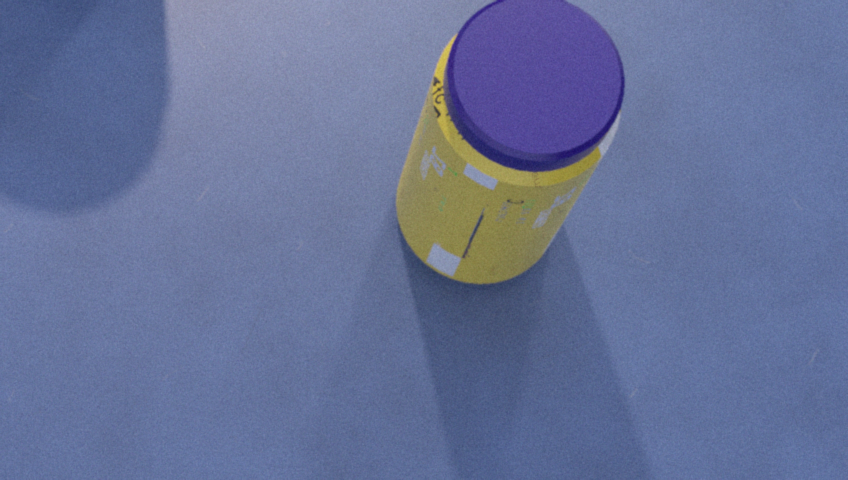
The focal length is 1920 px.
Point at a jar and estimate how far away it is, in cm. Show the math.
Pixel: (508, 137)
Edges: (426, 98), (588, 179)
Size in the image = sqrt((588 - 426)^2 + (179 - 98)^2) = 181 px
Actual size ≈ 6.4 cm
Depth = focal length * actual size / size in the image = 1920 * 6.4 / 181 = 67.9 cm
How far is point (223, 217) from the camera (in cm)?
78.0
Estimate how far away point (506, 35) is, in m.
0.66
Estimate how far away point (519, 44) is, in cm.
65.9
